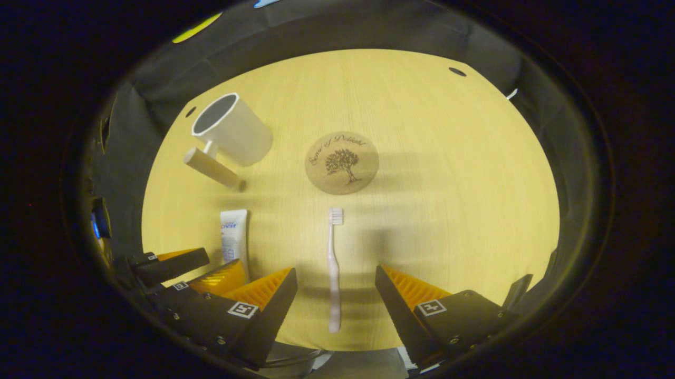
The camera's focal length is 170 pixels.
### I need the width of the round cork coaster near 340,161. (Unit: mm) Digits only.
97

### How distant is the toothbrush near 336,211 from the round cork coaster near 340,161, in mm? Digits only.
73

